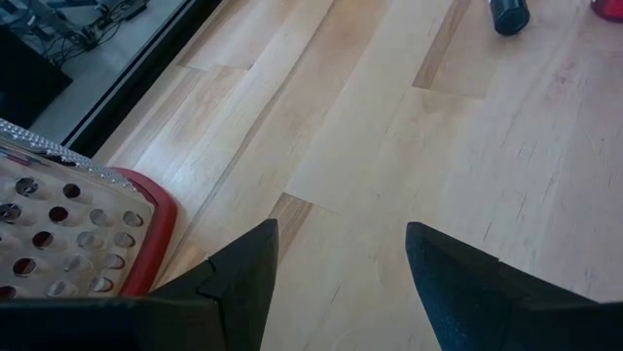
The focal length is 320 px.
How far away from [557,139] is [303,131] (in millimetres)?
141

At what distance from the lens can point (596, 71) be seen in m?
0.168

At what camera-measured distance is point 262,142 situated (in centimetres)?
21.7

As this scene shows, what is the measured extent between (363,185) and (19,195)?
0.162 m

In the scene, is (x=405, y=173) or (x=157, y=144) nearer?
(x=405, y=173)

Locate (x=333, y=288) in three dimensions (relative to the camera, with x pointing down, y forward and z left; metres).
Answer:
(0.055, 0.157, -0.010)

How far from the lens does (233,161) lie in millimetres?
217

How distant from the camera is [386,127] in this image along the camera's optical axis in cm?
19.2

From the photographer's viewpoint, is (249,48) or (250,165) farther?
(249,48)

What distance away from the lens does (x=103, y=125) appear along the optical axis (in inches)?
10.62

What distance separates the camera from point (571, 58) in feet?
0.578

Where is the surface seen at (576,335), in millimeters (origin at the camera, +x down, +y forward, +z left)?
(23, 45, -38)

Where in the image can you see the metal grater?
[67,224]

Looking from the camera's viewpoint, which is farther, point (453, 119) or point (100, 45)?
point (100, 45)

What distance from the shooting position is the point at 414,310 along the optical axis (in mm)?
142

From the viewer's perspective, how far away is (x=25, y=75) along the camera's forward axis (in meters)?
1.947

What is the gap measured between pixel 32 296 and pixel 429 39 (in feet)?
0.874

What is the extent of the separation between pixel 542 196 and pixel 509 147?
0.097ft
